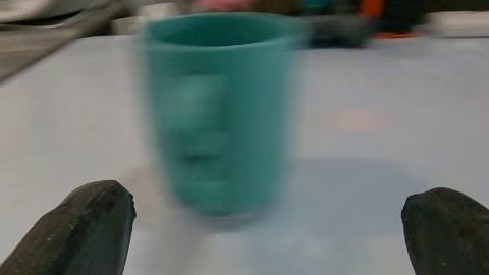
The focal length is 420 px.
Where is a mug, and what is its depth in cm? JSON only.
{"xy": [218, 110], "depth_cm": 17.4}
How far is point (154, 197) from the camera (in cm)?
24.8
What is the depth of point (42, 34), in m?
0.702
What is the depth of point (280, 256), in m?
0.201
